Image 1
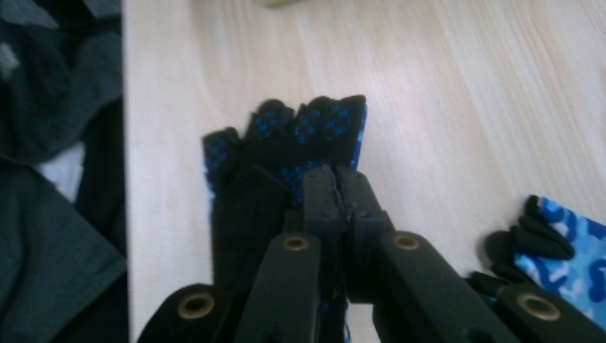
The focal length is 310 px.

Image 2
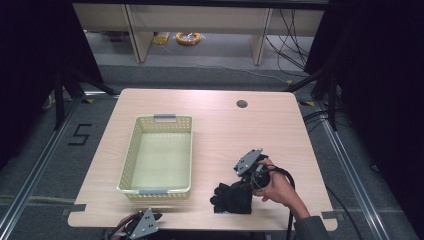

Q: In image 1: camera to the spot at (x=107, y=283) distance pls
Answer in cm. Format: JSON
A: {"result_cm": 24.5}
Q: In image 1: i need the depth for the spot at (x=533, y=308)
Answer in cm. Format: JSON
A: {"result_cm": 5.3}
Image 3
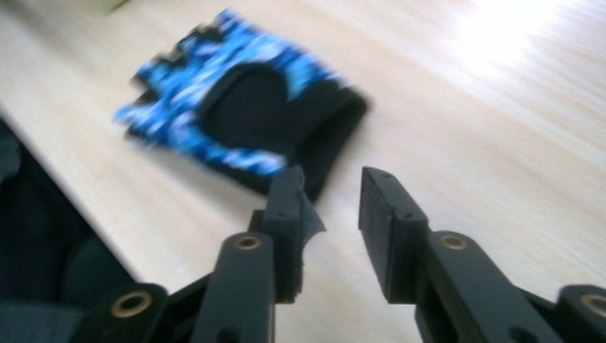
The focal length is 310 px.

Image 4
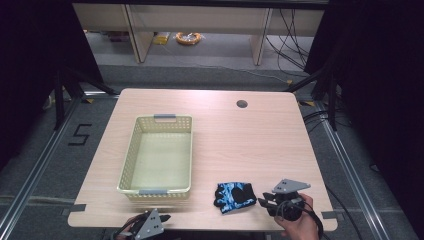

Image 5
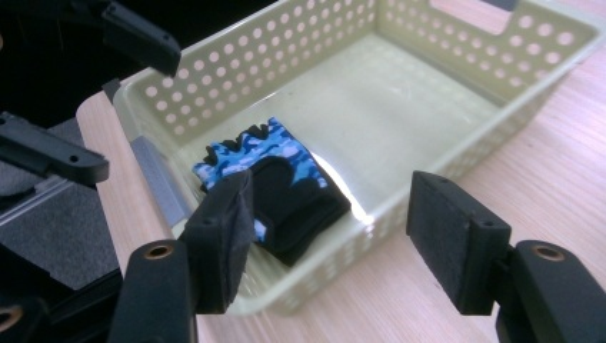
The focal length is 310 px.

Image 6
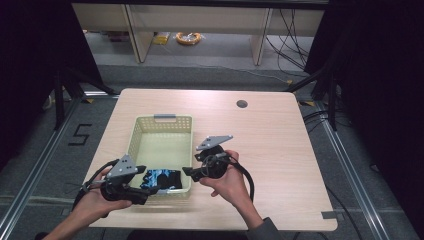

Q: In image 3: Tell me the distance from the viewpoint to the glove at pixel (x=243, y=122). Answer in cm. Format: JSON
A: {"result_cm": 15.0}
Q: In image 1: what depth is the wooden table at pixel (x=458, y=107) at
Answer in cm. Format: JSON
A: {"result_cm": 16.5}
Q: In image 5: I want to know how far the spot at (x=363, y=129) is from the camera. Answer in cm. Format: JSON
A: {"result_cm": 29.0}
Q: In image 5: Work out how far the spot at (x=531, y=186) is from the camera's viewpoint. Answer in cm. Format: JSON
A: {"result_cm": 23.6}
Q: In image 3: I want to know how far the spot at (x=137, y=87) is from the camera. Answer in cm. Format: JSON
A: {"result_cm": 19.5}
